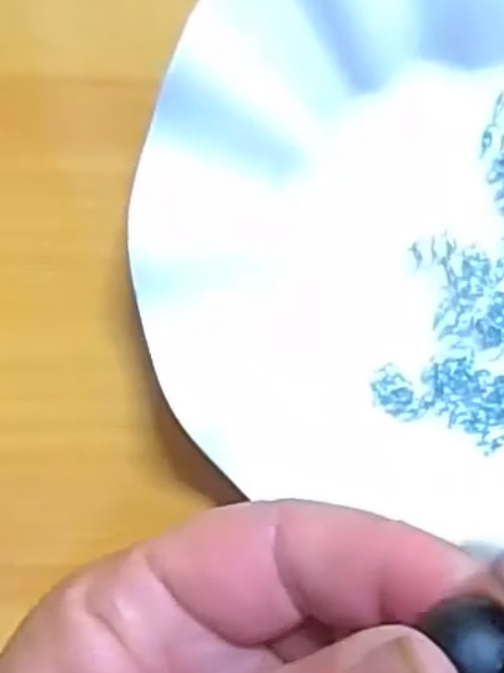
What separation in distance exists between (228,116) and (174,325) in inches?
2.31

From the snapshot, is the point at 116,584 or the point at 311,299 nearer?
the point at 116,584

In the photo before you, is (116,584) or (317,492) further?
(317,492)

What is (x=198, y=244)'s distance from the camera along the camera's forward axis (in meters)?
0.242

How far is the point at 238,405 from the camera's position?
0.808 ft

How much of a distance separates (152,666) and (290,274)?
136mm

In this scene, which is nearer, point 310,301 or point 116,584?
point 116,584

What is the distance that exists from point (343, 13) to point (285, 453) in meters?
0.124

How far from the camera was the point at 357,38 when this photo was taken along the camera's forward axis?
24.3 centimetres

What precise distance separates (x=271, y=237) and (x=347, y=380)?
48mm

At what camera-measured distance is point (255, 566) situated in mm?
137

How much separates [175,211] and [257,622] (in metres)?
0.131

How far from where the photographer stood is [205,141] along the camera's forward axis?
0.238m

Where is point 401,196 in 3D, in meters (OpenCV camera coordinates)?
(0.045, -0.041, 0.255)

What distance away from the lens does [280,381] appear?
25.2 centimetres

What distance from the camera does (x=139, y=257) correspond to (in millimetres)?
234

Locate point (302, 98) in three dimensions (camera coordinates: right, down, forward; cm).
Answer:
(1.5, -6.6, 24.4)

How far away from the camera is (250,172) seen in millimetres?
244

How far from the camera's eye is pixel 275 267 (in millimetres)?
250

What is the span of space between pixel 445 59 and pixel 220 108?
0.067 meters

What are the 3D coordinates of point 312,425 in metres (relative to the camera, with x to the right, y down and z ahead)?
(0.018, 0.026, 0.252)
